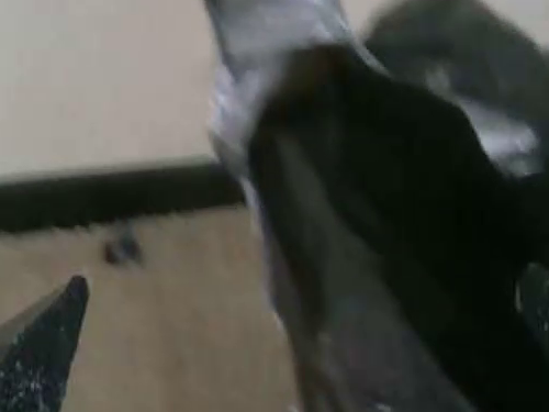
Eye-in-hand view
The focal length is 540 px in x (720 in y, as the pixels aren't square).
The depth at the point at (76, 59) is 19 inches.
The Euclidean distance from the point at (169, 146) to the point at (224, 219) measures 4 inches.
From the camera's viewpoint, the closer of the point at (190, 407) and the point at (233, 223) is the point at (190, 407).
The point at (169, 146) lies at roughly 22 inches from the camera.
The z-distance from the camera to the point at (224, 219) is 24 inches.
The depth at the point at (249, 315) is 22 inches.
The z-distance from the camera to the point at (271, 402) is 20 inches.
